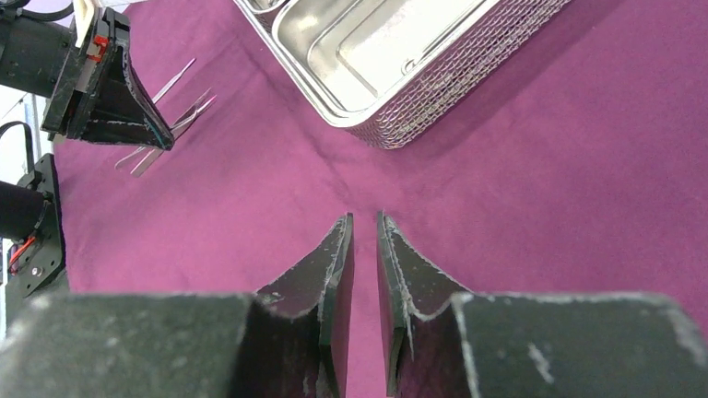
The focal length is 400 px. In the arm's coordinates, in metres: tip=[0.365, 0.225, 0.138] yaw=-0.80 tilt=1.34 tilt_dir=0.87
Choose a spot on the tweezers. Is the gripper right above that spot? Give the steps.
Tweezers: pixel (203, 102)
Going straight down, the gripper lands at: (445, 279)
Gap right in the picture ≈ -0.253 m
Gap up in the picture ≈ 0.209 m
Picture right, in the arm's axes = (cos(yaw), sin(yaw)) = (cos(-0.80), sin(-0.80)) = (0.697, -0.717)
Picture up, in the arm's axes = (-sin(yaw), cos(yaw)) = (0.717, 0.697)
Move = gap right * picture right + gap up * picture up = -0.253 * (0.697, -0.717) + 0.209 * (0.717, 0.697) = (-0.026, 0.327) m
Goal = tip + move = (0.365, 0.225) + (-0.026, 0.327) = (0.339, 0.552) m
Length of the move = sqrt((-0.026)^2 + 0.327^2) = 0.328 m
Lined up (within 0.02 m)? 0.328 >= 0.02, so no
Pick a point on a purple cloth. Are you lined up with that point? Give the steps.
Purple cloth: pixel (578, 186)
Going straight down, the gripper lands at: (445, 279)
Gap right in the picture ≈ 0.087 m
Gap up in the picture ≈ 0.048 m
Picture right, in the arm's axes = (cos(yaw), sin(yaw)) = (cos(-0.80), sin(-0.80)) = (0.697, -0.717)
Picture up, in the arm's axes = (-sin(yaw), cos(yaw)) = (0.717, 0.697)
Move = gap right * picture right + gap up * picture up = 0.087 * (0.697, -0.717) + 0.048 * (0.717, 0.697) = (0.095, -0.029) m
Goal = tip + move = (0.365, 0.225) + (0.095, -0.029) = (0.460, 0.196) m
Length of the move = sqrt(0.095^2 + (-0.029)^2) = 0.099 m
Lined up (within 0.02 m)? 0.099 >= 0.02, so no
